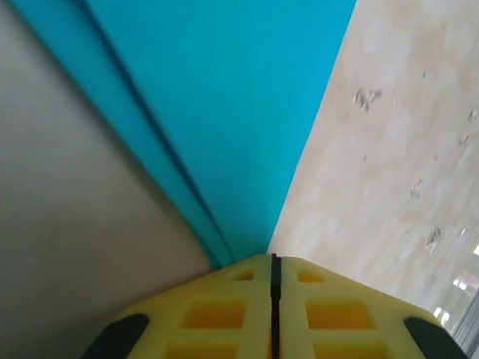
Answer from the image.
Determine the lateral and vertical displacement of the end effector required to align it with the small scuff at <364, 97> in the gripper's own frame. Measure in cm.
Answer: right: 2.3, up: 3.5
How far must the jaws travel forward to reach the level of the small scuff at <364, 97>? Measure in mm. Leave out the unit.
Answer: 30
